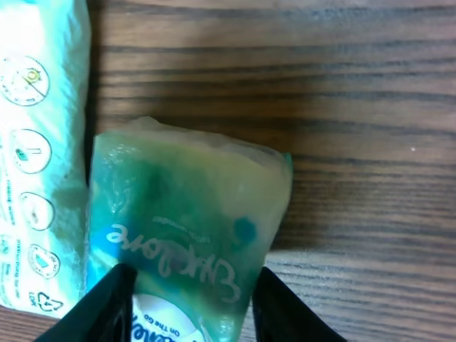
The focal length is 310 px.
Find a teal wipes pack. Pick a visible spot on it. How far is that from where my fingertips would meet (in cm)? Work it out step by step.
Where the fingertips would meet: pixel (199, 282), depth ≈ 9.5 cm
Teal wipes pack: pixel (189, 188), depth ≈ 8.0 cm
Ahead = object depth − fingertip depth = 8.0 − 9.5 = -1.5 cm
Right of the fingertips ≈ -0.3 cm
Down from the fingertips ≈ -3.0 cm
Straight-line distance = √(ahead² + right² + down²) = √((-1.5)² + (-0.3)² + (-3.0)²) = 3.4 cm
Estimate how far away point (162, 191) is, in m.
0.08
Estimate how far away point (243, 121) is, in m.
0.10
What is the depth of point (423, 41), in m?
0.08
